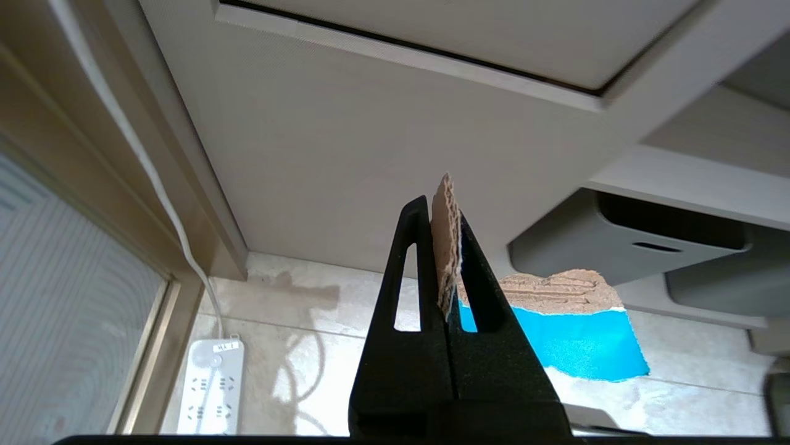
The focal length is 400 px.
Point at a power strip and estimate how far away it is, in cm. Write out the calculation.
Position in the image: (215, 360)
Opposite edges: (184, 383), (240, 388)
Apparent size = √((240 − 184)² + (388 − 383)²) = 56 px
True size ≈ 9.0 cm
Depth = focal length × true size / apparent size = 400 × 9.0 / 56 = 64.3 cm
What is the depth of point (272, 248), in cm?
76.4
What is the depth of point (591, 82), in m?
0.316
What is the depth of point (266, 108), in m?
0.378
